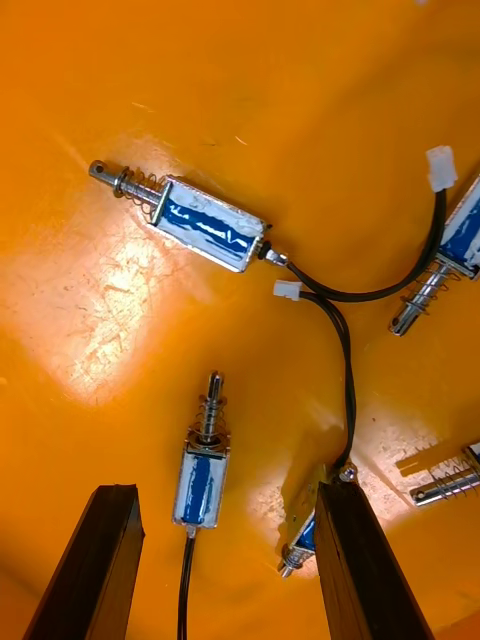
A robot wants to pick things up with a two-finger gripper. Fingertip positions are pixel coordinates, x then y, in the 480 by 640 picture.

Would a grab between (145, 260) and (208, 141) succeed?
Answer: Yes

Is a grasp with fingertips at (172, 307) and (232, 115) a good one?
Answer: Yes

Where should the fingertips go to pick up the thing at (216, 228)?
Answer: [[163, 270], [217, 149]]

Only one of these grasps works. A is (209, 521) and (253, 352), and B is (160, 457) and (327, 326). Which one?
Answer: A

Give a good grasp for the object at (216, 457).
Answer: [[155, 428], [262, 449]]

